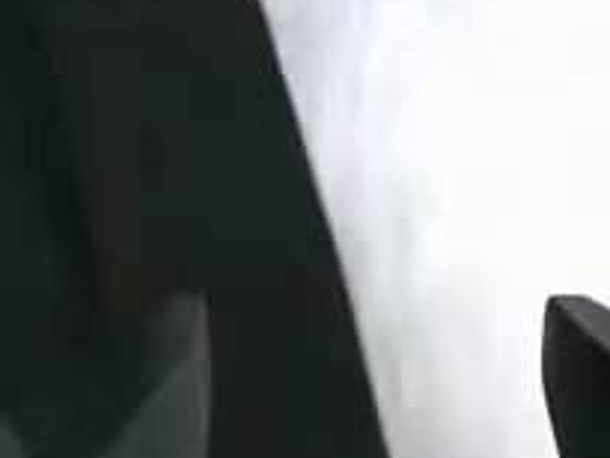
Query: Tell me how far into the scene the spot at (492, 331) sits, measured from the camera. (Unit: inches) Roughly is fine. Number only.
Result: 7
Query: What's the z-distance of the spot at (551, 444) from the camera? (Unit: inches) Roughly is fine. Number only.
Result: 7
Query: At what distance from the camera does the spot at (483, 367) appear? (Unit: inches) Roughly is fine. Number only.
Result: 7
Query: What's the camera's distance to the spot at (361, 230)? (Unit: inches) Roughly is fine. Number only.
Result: 7
